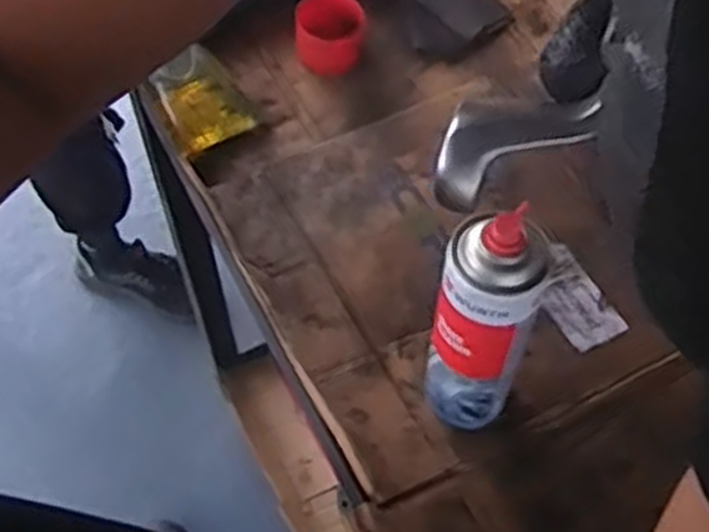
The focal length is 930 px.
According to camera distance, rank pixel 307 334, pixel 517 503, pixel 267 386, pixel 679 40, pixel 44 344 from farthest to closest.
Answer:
pixel 44 344 > pixel 267 386 > pixel 307 334 > pixel 517 503 > pixel 679 40

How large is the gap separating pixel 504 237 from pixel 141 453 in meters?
1.187

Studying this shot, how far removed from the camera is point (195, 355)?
1664 millimetres

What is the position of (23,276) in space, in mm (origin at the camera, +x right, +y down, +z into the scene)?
(-673, 22, 1867)

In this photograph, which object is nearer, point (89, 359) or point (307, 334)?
point (307, 334)

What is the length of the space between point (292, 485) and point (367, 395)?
0.813m

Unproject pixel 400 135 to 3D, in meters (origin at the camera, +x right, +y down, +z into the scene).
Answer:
(0.044, -0.125, 0.891)

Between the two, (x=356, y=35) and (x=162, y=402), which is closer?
(x=356, y=35)

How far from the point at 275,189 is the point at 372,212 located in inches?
3.68

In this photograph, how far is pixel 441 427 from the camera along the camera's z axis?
2.392ft

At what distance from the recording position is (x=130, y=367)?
166.1 centimetres

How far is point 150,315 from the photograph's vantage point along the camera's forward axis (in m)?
1.705

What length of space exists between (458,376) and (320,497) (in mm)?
892

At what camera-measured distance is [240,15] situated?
0.990m

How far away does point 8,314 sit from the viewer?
1.855 m

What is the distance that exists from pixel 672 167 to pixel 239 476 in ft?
4.817

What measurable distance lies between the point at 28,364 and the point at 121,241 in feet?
0.972

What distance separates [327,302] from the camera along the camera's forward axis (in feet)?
2.596

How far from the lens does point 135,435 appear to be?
5.308ft

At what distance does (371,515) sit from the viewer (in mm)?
648

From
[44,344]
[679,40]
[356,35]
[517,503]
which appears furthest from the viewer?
[44,344]

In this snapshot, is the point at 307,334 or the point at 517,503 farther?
the point at 307,334

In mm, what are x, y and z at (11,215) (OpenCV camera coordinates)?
(-690, -102, 1853)
